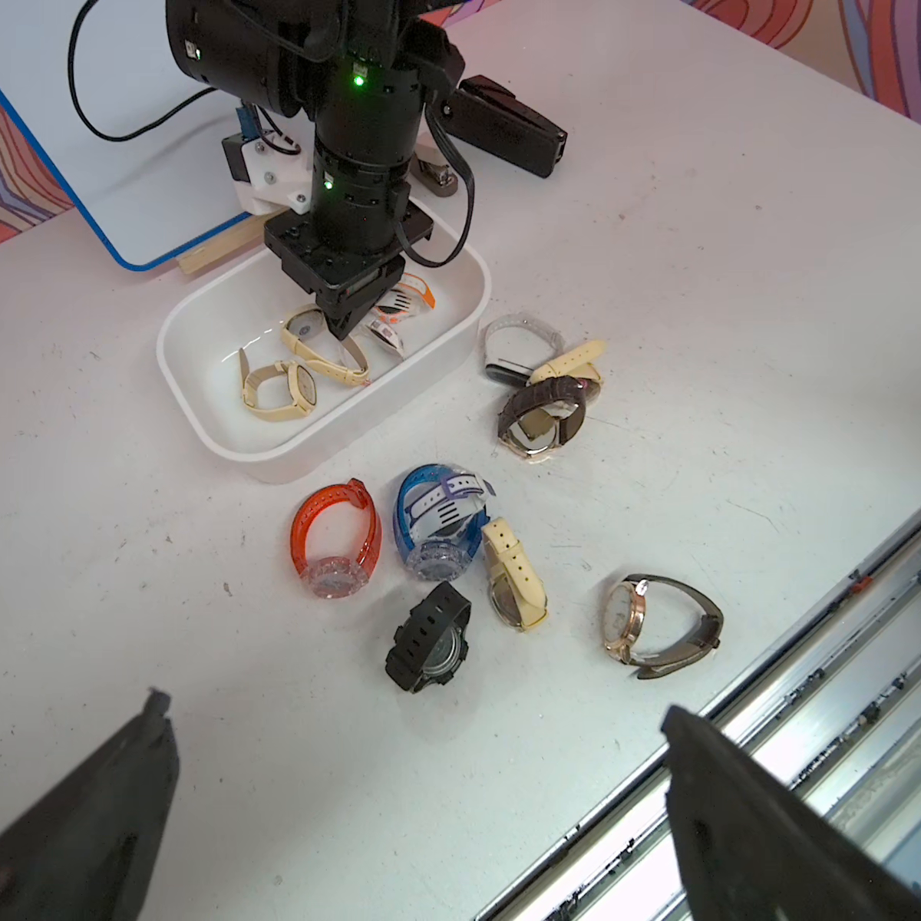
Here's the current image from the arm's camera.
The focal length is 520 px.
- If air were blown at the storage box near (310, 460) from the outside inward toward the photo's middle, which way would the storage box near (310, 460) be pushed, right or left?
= right
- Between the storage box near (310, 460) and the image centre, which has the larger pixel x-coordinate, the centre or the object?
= the centre
